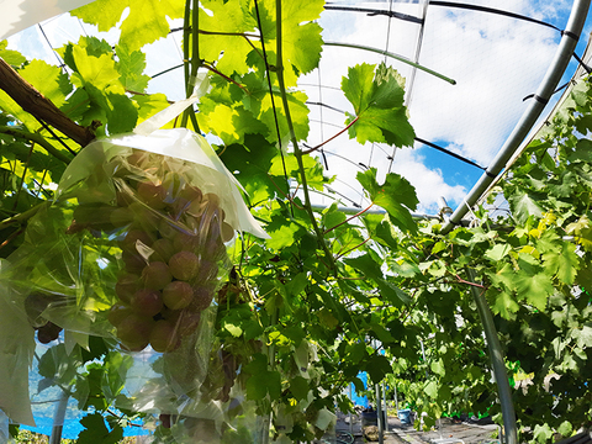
What's the minimum gripper opening that fits around the green leaf at (378,105), in centimeters? Return JSON.
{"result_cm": 13.2}
Between the grape bunch at (159,249) and the green leaf at (378,105), which is further from where the shot was taken? Return JSON.
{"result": "green leaf"}
